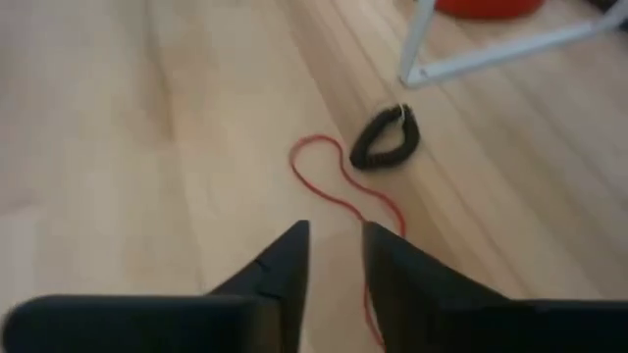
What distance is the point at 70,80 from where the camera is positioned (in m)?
0.254

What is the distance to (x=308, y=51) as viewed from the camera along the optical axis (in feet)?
0.875

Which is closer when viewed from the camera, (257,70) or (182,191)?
(182,191)

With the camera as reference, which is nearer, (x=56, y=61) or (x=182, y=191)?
(x=182, y=191)

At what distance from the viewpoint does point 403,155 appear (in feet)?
0.674

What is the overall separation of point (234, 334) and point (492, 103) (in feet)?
0.848

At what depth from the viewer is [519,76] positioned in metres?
0.250

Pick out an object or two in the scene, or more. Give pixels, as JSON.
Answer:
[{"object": "red rubber band", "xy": [339, 200]}]

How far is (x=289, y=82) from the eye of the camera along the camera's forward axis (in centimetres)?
24.9

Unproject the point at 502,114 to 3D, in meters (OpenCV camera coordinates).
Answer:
(0.141, -0.047, 0.232)

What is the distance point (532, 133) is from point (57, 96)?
1.172 ft

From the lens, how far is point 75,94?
0.246 meters

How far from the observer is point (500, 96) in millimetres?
240

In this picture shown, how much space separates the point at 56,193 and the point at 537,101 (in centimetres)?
34.5

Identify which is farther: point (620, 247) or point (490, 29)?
point (490, 29)

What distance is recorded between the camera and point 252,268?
0.070m

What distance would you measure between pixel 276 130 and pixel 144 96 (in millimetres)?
109

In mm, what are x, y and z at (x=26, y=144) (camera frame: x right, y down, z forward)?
(-203, -24, 224)
